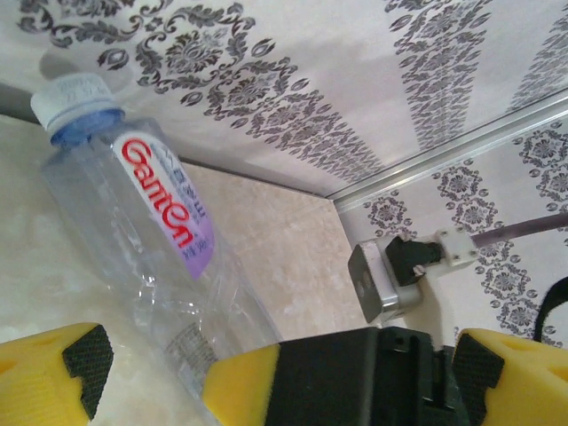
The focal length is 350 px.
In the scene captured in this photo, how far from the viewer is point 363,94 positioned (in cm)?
31.1

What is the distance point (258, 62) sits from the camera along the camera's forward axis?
214 mm

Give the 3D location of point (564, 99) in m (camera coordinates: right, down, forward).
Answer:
(0.439, -0.178, 0.531)

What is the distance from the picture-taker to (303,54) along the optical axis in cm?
22.3

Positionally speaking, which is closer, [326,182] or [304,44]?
[304,44]

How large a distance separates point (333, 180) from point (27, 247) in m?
0.49

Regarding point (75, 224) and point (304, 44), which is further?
point (304, 44)

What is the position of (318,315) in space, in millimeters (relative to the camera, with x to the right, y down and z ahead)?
(42, 105, 368)

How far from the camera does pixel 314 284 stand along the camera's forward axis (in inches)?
15.46

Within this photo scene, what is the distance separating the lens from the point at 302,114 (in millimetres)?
304

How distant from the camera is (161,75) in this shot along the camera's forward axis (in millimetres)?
193

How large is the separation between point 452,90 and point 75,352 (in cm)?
41.9

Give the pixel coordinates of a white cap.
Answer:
(74, 97)

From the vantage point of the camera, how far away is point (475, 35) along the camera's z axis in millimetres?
279

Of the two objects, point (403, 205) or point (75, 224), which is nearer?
point (75, 224)

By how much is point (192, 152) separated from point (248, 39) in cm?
11.7

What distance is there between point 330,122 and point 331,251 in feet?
0.68

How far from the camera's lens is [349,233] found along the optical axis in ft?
2.25
